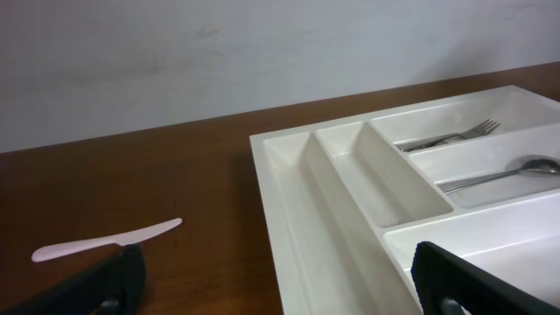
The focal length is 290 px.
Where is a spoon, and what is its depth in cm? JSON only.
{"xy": [543, 165], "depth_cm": 34.8}
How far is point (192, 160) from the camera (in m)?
0.483
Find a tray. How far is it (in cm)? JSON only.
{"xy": [356, 204], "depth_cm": 27.8}
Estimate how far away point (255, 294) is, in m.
0.265
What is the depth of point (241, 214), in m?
0.359
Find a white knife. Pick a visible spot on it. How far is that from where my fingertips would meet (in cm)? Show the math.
Where the fingertips would meet: pixel (278, 258), depth ≈ 9.5 cm
White knife: pixel (51, 252), depth ≈ 33.7 cm
Forward = object depth − fingertip depth = 33.7 − 9.5 = 24.2 cm
Right of the fingertips ≈ -27.5 cm
Down from the fingertips ≈ 8.0 cm
Total distance = √(forward² + right² + down²) = √(24.2² + (-27.5)² + 8.0²) = 37.5 cm
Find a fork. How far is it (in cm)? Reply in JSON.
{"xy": [483, 128], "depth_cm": 44.8}
